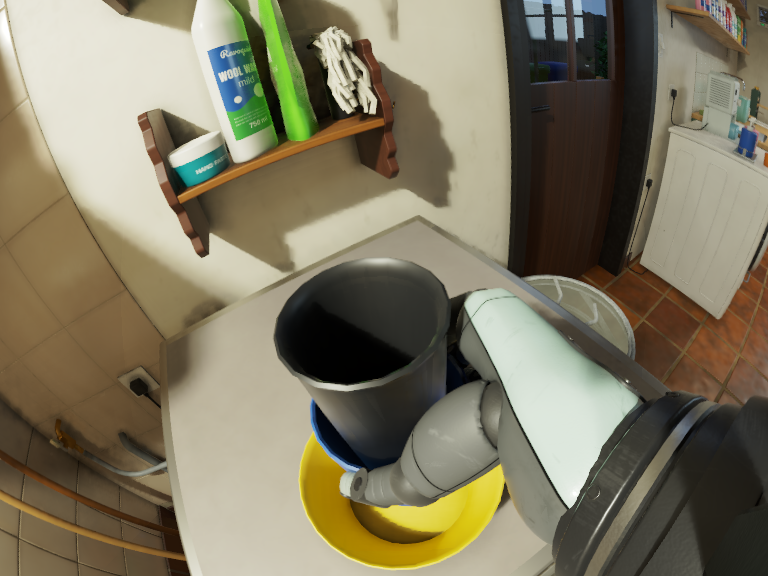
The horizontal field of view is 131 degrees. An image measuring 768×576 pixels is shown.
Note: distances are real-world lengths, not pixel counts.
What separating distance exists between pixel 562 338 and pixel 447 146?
27.62 inches

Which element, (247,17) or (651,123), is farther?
(651,123)

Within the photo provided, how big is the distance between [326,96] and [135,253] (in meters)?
0.464

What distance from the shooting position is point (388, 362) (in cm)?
19.9

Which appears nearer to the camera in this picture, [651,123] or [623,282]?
[651,123]

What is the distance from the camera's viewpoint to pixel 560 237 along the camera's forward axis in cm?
132.9

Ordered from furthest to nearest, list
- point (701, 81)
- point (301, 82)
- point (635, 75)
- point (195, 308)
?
point (701, 81) → point (635, 75) → point (195, 308) → point (301, 82)

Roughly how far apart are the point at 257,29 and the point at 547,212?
3.825 ft

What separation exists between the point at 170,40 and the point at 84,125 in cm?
20.0

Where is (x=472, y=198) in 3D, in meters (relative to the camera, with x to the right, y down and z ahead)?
(0.228, -0.231, 0.823)

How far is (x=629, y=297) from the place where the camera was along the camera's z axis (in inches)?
57.14

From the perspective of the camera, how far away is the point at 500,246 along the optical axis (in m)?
0.976

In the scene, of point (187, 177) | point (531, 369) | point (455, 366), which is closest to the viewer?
point (531, 369)

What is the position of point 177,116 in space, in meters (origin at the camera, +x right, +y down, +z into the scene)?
(-0.344, -0.285, 0.433)

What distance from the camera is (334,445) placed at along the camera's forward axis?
7.12 inches

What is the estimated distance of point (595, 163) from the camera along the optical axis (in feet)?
3.890

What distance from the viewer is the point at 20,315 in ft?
1.341

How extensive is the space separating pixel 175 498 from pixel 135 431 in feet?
2.002

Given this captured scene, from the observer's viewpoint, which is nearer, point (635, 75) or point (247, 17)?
point (247, 17)

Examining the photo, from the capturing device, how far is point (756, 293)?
117.7cm

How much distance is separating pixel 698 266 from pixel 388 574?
195.0cm

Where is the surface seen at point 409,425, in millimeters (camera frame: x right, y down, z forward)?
(11, 59, 135)

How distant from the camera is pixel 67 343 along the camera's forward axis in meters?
0.501
